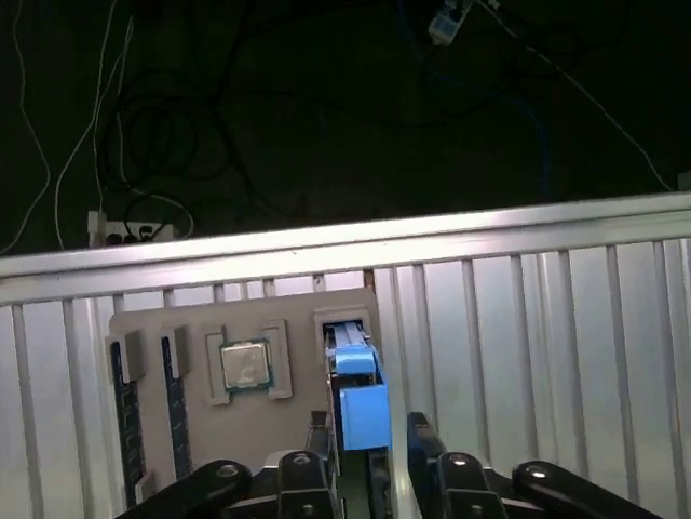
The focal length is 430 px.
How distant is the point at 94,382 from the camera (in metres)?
0.34

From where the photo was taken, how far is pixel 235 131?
1173 millimetres

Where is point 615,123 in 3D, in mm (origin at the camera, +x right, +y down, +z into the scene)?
(768, -401, 1199)

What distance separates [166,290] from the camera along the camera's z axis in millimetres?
339

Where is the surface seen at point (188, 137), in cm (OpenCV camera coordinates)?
(-43.4, -35.1, 117.3)

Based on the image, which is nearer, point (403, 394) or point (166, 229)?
point (403, 394)

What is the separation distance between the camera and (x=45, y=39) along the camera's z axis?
3.844 feet

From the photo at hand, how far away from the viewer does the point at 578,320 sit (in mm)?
346

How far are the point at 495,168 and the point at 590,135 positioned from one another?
290mm

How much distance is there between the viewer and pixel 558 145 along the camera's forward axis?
47.03 inches

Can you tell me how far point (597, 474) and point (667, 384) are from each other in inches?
3.69

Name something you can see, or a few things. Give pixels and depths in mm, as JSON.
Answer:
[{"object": "processor chip", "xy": [245, 364], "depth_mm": 318}, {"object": "grey parts tray", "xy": [293, 311], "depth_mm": 332}, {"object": "disk", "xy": [362, 403], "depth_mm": 181}]

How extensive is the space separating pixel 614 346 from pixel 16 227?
1.42 metres

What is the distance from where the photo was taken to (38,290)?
334 mm

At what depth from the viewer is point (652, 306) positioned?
1.139 feet

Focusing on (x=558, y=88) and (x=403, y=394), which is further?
(x=558, y=88)

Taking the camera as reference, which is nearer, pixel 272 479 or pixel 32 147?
pixel 272 479

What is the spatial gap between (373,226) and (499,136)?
997mm
